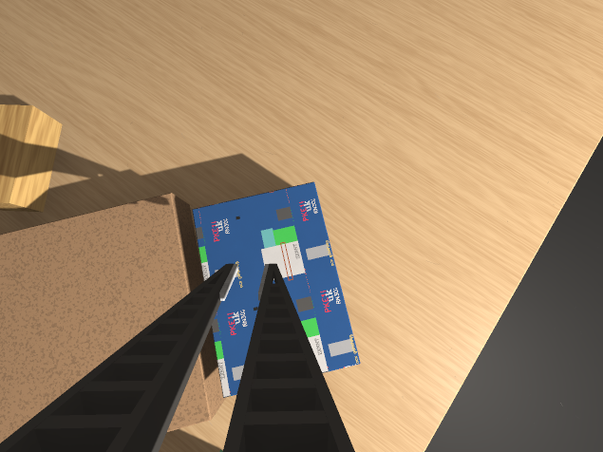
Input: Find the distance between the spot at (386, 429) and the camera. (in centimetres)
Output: 23.2
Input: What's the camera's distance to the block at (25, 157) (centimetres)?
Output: 25.2
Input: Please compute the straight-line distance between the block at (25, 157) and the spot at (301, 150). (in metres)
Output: 0.247
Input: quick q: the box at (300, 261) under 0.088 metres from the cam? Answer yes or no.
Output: no
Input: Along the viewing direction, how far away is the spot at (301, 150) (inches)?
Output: 11.0
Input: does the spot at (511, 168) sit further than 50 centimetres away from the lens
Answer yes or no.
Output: no
